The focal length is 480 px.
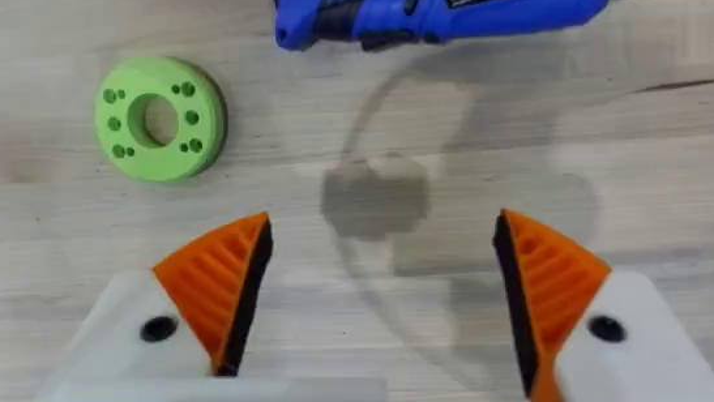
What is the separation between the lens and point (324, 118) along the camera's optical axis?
0.342m

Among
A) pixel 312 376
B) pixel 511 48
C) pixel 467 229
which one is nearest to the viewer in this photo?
pixel 511 48

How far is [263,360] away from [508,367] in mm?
190

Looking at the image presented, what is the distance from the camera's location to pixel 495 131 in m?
0.329

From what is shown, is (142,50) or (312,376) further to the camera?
(312,376)

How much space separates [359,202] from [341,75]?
92 millimetres

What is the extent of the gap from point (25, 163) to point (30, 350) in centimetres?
15.7

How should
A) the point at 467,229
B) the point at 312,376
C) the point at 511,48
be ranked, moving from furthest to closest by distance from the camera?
the point at 312,376, the point at 467,229, the point at 511,48

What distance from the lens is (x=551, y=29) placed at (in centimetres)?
28.8

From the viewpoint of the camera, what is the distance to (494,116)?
1.074ft

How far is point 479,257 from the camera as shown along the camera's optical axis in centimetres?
34.5

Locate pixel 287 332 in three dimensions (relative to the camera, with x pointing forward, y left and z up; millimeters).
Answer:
(374, 54, -103)

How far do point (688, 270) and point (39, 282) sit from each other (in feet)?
1.620

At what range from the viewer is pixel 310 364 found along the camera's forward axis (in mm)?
377

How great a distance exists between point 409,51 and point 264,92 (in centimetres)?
10.7

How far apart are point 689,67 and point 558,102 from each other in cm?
8.5

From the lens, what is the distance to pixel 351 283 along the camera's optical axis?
361mm

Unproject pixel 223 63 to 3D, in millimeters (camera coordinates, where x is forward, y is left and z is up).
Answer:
(345, 95, 99)

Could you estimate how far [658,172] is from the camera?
320 millimetres

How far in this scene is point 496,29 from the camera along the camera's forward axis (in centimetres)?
28.7

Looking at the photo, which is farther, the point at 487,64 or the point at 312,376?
the point at 312,376

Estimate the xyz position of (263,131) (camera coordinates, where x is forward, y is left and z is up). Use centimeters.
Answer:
(35.0, 6.8, 5.1)

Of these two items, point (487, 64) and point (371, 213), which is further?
point (371, 213)
